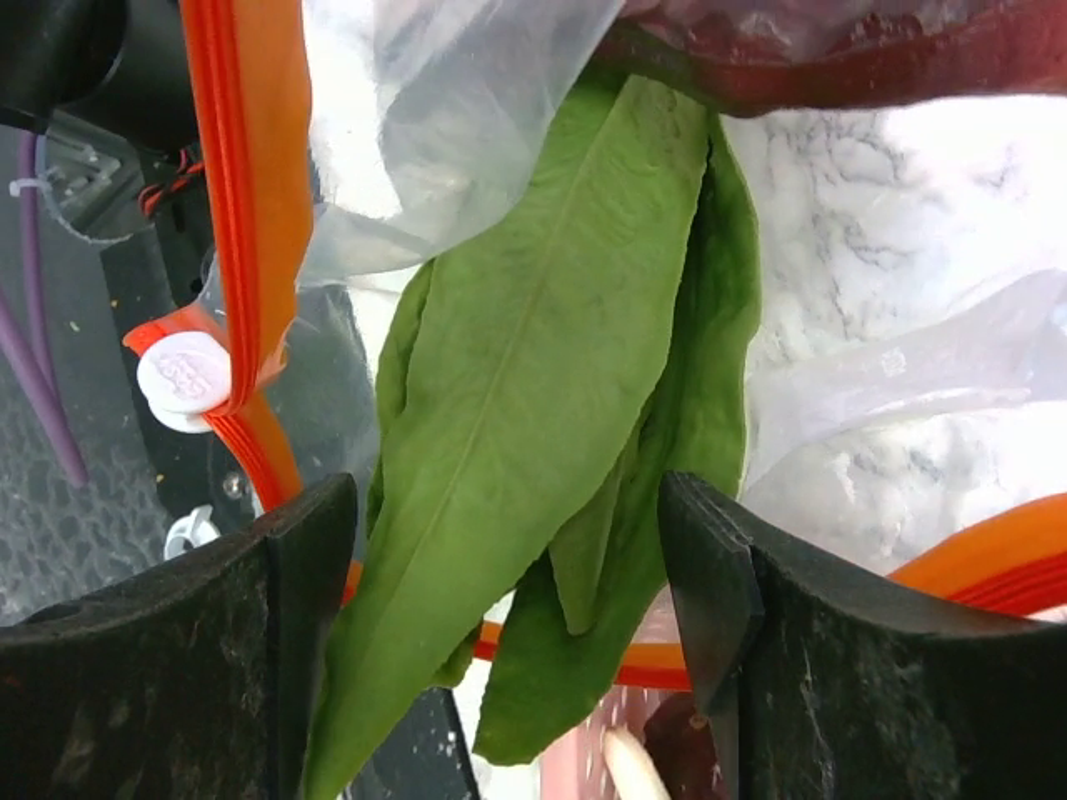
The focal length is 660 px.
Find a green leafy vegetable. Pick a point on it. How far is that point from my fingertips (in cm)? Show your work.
Where the fingertips would meet: at (506, 483), depth ≈ 14.9 cm
Green leafy vegetable: at (539, 357), depth ≈ 12.5 cm
Ahead = object depth − fingertip depth = 12.5 − 14.9 = -2.4 cm
Right of the fingertips ≈ 0.7 cm
Down from the fingertips ≈ -2.7 cm
Straight-line distance = √(ahead² + right² + down²) = √((-2.4)² + 0.7² + (-2.7)²) = 3.7 cm
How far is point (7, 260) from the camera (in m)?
0.344
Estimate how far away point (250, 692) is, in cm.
9.1
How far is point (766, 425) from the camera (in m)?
0.242
